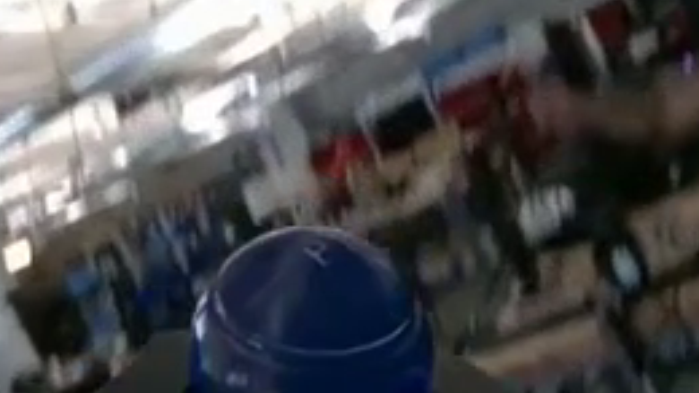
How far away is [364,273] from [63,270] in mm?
5166

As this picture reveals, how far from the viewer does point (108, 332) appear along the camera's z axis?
4.933 metres

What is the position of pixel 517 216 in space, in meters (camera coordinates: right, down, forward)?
(0.481, 0.062, 2.666)

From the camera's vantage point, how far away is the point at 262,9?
5.460 meters

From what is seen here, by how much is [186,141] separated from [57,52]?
3.107 feet

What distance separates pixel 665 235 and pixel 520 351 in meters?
0.505

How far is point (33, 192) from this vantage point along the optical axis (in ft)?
16.490

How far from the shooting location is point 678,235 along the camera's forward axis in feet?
6.949

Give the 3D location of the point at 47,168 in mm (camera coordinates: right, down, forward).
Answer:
(-1834, -173, 5082)

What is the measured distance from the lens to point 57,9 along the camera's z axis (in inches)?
189.41

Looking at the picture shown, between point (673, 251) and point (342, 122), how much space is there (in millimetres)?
3663

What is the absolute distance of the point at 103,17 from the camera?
16.519 feet

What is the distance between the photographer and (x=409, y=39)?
5.579 metres

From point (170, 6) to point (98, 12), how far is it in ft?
1.528

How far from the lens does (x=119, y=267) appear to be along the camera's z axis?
200.70 inches

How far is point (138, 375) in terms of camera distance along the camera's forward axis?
88mm

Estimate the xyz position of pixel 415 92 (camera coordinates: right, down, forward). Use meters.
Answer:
(0.386, -0.644, 5.597)
